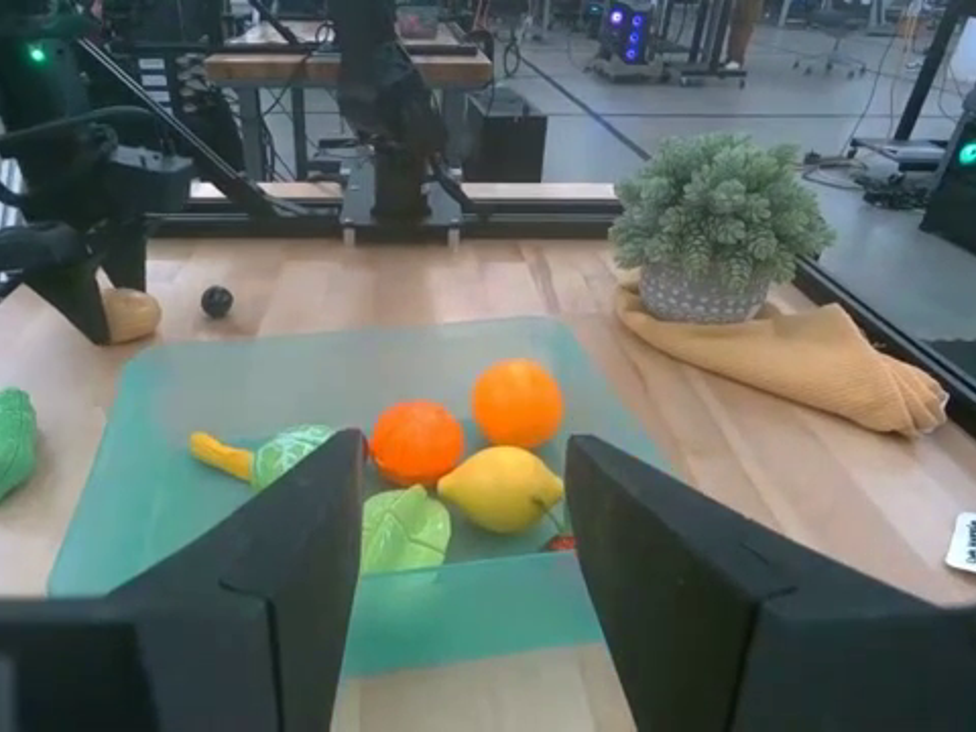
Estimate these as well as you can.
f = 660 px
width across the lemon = 4.5 cm
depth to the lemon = 32.6 cm
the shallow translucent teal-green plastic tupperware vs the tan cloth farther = the tan cloth
